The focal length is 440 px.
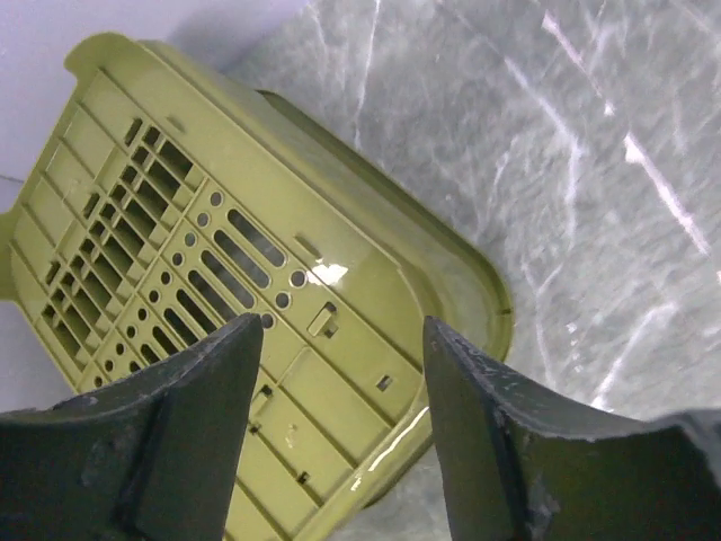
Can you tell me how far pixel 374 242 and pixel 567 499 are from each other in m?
0.178

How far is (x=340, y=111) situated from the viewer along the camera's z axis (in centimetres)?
41.2

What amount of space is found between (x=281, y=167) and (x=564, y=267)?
0.224m

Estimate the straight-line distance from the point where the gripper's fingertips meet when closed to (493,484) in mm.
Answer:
75

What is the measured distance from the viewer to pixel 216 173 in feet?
0.900

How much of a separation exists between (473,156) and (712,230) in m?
0.175

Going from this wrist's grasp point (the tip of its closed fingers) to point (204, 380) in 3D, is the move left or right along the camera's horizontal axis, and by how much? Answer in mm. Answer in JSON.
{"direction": "left", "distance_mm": 33}

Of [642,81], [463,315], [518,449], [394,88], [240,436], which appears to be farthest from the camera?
[394,88]

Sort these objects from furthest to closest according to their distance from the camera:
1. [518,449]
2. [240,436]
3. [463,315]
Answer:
1. [463,315]
2. [240,436]
3. [518,449]

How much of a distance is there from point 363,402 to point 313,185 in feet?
0.399

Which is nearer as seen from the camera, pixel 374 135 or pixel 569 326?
pixel 569 326

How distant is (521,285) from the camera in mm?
345

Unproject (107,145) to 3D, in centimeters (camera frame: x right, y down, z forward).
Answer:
(-17.8, -9.0, 30.9)

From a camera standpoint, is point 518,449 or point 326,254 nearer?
point 518,449

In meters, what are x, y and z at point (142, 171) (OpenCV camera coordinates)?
(-0.145, -0.068, 0.292)

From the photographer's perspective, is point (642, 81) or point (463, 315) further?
point (642, 81)

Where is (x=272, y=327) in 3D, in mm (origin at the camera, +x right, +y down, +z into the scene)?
(-50, 31, 252)

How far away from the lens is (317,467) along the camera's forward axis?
0.237m

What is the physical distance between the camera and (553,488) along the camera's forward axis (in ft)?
0.198

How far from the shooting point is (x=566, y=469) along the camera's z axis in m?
0.056

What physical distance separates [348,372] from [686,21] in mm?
339

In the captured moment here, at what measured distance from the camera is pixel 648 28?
318mm

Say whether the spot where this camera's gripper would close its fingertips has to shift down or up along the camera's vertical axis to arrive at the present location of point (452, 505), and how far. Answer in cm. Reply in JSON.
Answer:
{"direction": "down", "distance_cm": 3.8}

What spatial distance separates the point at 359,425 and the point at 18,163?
0.491 metres

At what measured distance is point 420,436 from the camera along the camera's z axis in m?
0.231

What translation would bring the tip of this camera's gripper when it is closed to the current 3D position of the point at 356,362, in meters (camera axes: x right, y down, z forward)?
(-0.003, 0.028, 0.084)

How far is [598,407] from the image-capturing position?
321 mm
